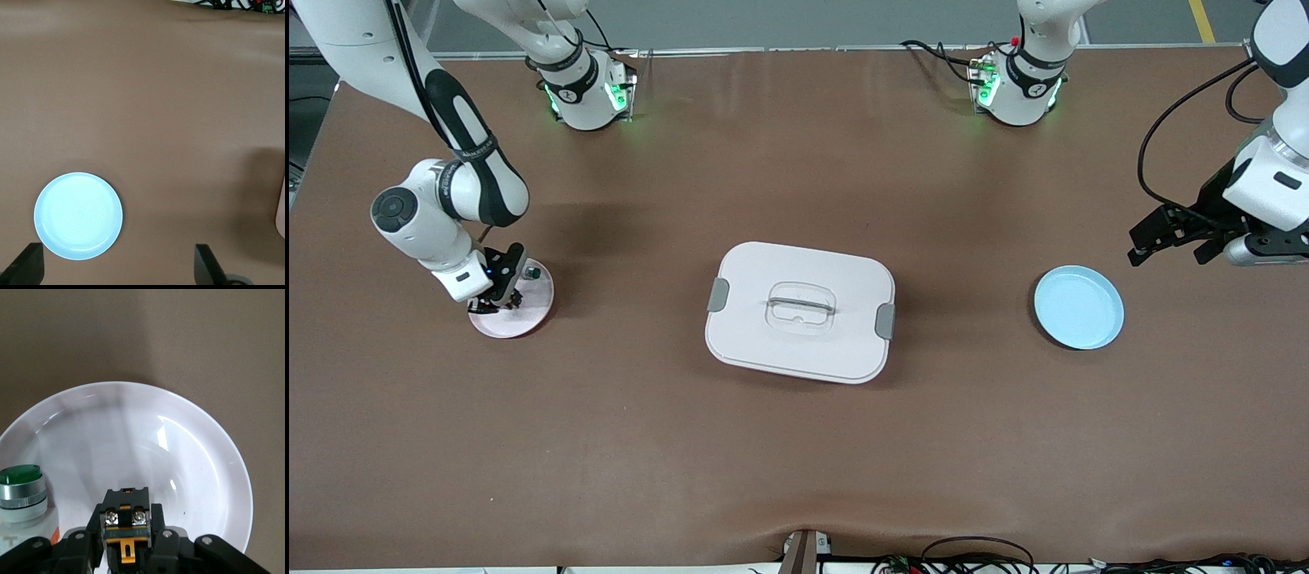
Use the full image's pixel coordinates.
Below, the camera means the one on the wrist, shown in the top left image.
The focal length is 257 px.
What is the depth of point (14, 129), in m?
0.553
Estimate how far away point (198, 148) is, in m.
0.566
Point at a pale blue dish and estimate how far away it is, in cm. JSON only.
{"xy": [79, 216], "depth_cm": 55.3}
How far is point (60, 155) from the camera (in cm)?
55.7
